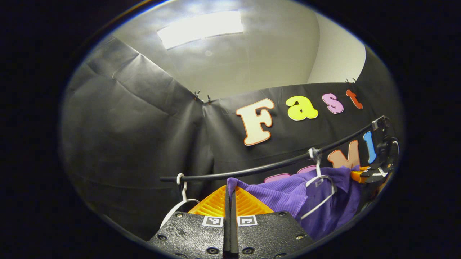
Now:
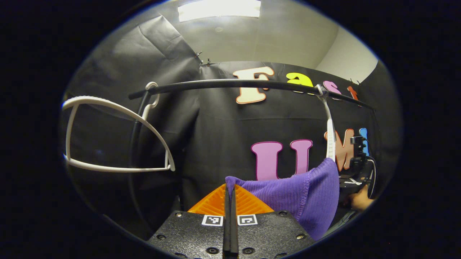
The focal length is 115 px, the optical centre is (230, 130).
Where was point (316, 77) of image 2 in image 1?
[314, 93]
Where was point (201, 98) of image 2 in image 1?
[212, 146]
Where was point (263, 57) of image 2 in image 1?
[258, 77]
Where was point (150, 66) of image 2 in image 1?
[158, 132]
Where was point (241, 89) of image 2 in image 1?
[246, 129]
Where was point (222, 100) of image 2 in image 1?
[231, 143]
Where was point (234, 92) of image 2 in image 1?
[241, 134]
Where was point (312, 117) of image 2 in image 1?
[315, 143]
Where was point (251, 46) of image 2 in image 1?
[244, 68]
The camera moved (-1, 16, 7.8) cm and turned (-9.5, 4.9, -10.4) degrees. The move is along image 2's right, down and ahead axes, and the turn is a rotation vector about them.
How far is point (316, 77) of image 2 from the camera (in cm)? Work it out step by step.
Same point in image 1: (314, 93)
Lens distortion: too large to triangulate
Depth ≈ 62.7 cm
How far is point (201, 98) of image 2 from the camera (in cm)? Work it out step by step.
Same point in image 1: (212, 146)
Lens distortion: too large to triangulate
Depth ≈ 59.3 cm
